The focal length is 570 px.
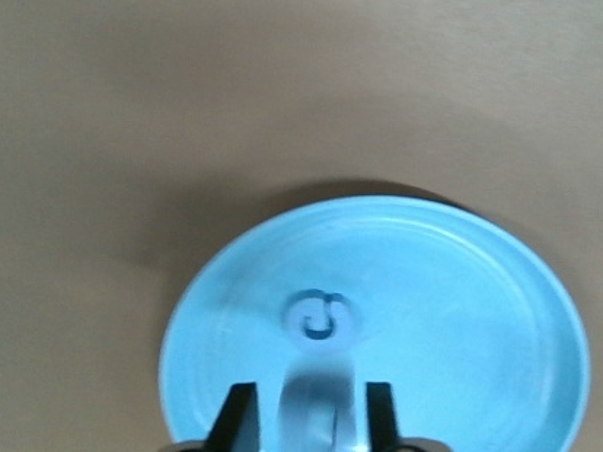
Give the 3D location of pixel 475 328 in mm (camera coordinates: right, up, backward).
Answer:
(84, -49, -266)

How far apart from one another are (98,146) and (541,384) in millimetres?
233

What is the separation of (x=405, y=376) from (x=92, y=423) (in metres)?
0.166

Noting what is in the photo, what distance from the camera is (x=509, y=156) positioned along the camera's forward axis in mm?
239

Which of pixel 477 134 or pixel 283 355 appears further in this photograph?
pixel 283 355

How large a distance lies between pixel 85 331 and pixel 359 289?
0.137 meters

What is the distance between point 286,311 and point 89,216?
0.326 feet

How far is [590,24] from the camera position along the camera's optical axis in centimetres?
21.7

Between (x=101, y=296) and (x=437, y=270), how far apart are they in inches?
6.31

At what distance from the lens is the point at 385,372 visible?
0.914 feet

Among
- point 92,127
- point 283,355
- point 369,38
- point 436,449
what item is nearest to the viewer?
point 436,449

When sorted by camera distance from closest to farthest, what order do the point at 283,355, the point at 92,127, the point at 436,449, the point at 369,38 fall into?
the point at 436,449 < the point at 369,38 < the point at 92,127 < the point at 283,355

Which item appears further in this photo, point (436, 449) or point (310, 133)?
point (310, 133)

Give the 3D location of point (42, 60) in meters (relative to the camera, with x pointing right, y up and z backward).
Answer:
(-0.107, 0.069, -0.240)

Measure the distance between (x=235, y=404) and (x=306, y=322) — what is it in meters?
0.120

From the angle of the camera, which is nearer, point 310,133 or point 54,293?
point 310,133

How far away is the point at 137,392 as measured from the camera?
0.298m

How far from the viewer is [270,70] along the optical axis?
23.4 cm

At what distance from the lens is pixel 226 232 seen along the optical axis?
262 millimetres

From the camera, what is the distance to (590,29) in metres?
0.218

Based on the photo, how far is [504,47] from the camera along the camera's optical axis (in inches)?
8.79

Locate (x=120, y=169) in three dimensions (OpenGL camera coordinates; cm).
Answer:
(-8.0, 2.5, -25.5)

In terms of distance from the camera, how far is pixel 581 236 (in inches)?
9.86
